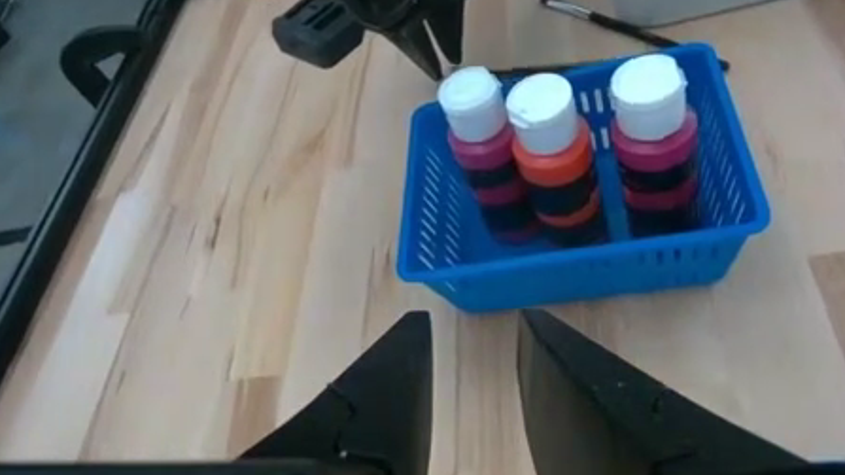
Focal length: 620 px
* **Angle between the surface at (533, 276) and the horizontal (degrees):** 80
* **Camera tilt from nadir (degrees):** 41
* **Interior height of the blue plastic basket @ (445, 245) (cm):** 5.6
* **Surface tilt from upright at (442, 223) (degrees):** 12
